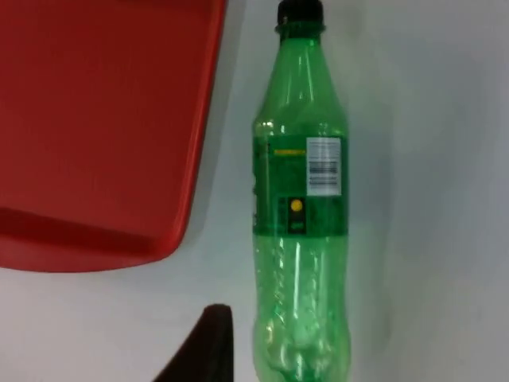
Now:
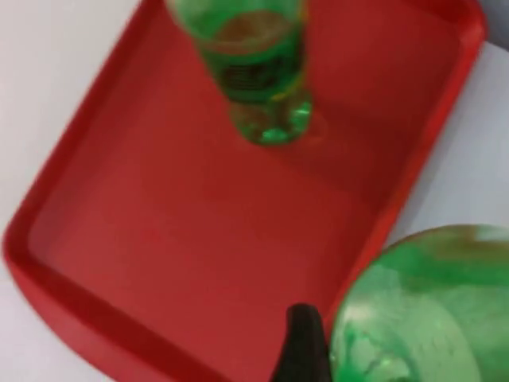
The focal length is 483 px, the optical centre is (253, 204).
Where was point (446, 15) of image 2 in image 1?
out of view
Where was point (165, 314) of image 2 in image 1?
[35, 191]
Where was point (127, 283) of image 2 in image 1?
out of view
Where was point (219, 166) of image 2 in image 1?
[33, 24]
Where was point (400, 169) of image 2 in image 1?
out of view
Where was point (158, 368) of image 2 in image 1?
[45, 241]
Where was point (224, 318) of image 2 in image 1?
[92, 175]
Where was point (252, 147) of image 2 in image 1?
out of view
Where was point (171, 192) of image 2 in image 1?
out of view
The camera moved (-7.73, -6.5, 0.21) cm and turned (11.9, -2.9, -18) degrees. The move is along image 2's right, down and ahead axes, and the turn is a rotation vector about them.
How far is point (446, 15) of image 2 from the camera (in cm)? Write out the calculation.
Same point in image 1: out of view, so can't triangulate
Estimated depth ≈ 37.1 cm
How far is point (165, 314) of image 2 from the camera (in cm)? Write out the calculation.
Same point in image 1: (35, 191)
Lens distortion: small
Corrected for the turn = (35, 191) rotated by (-11.9, 2.9, 18) degrees = (62, 227)
Shift in x = 62 - 165 = -103 px
Pixels from centre = 62 - 253 = -191 px
Depth = (focal length · move right - pixels from centre · move ahead) / shift = (483 · (-7.73) - (-191) · 0.21) / (-103) = (-3733.59 - (-40.11)) / (-103) = -3693.48 / (-103) = 35.9 cm
